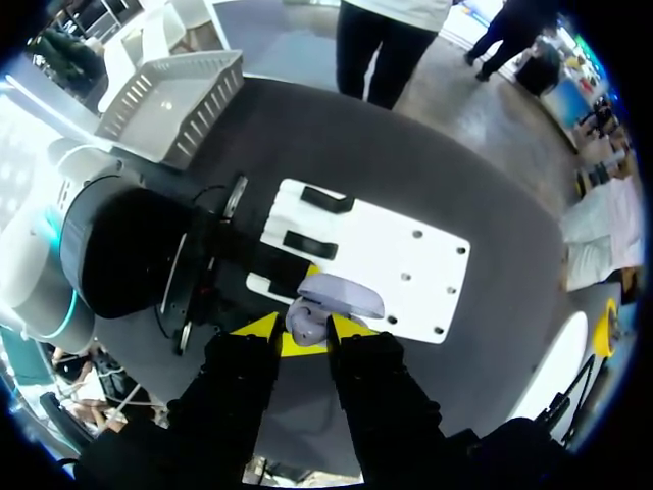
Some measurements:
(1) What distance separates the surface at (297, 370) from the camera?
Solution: 26.0cm
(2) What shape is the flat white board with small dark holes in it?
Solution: Roughly rectangular
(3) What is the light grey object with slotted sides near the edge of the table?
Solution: A plastic basket
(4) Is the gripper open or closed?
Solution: Closed on an object
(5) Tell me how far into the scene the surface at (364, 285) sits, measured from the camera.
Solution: 26.7cm
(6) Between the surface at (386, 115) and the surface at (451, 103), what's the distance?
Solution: 137.9cm
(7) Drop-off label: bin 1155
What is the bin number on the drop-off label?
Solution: The drop-off label gives bin 1155.
